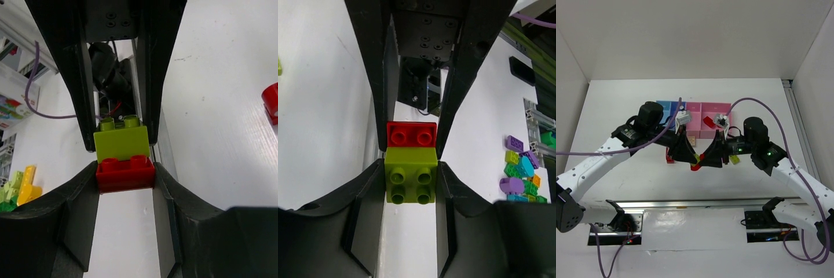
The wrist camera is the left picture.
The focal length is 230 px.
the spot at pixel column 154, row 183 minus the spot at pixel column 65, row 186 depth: 2.9 centimetres.
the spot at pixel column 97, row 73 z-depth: 44.0 centimetres.
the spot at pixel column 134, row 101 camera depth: 51.8 centimetres.
